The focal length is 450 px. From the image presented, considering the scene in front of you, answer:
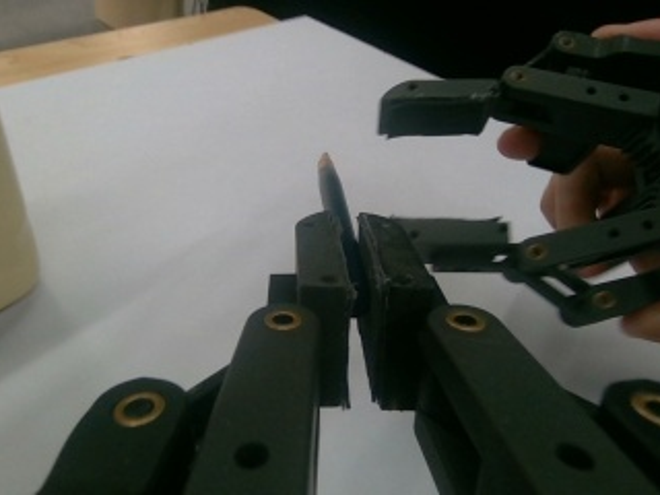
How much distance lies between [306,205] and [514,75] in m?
0.171

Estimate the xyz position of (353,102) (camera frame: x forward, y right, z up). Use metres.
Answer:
(0.433, 0.022, 0.140)

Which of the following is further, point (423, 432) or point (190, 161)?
point (190, 161)

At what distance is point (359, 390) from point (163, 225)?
0.147m

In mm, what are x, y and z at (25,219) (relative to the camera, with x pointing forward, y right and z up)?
(185, -132, 12)

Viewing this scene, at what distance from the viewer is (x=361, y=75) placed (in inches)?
19.00

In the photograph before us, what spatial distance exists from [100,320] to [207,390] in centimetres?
16.6

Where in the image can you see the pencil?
[335,196]

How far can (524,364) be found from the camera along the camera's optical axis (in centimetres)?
6.5

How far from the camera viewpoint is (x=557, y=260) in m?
0.142

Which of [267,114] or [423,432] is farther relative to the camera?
[267,114]

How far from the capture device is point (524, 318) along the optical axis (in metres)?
0.274

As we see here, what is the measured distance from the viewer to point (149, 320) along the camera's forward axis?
0.215m

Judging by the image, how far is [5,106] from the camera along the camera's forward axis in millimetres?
308

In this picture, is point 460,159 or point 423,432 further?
point 460,159

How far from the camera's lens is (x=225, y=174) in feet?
1.020

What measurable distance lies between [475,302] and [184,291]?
17.0cm

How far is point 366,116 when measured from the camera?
41.7 centimetres
